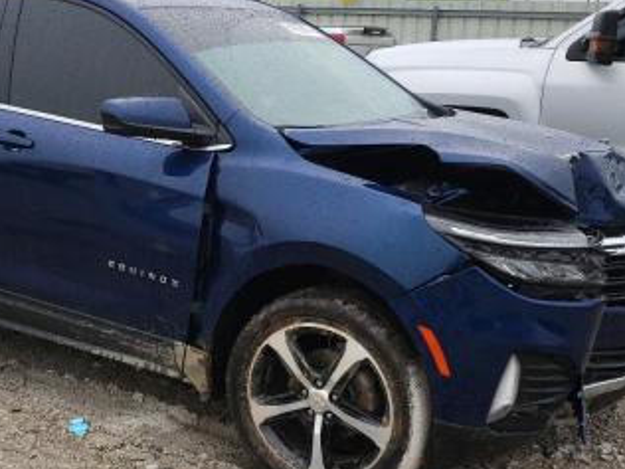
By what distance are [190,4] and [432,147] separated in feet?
4.59

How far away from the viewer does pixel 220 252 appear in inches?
130

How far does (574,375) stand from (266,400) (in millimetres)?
1009

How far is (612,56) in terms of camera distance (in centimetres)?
612

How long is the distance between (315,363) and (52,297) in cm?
114

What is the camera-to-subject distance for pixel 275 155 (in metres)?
3.29

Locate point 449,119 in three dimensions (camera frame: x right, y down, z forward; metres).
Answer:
(0.56, -0.47, 4.04)

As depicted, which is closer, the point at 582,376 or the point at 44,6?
the point at 582,376

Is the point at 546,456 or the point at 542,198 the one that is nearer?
the point at 542,198

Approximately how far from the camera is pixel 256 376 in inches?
130

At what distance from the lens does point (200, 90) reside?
3.45 m

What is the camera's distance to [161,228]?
11.1 ft

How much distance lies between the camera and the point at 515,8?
52.0 feet

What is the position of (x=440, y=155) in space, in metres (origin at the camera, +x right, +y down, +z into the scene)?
(0.40, -0.25, 3.11)

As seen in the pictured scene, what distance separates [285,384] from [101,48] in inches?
58.3

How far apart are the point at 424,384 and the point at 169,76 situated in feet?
4.73

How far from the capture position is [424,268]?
297cm

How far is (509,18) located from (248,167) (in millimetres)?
13352

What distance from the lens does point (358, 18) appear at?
17.6 m

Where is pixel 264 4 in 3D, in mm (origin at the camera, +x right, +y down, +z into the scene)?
(-229, -1062, 4494)

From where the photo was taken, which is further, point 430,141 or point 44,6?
point 44,6
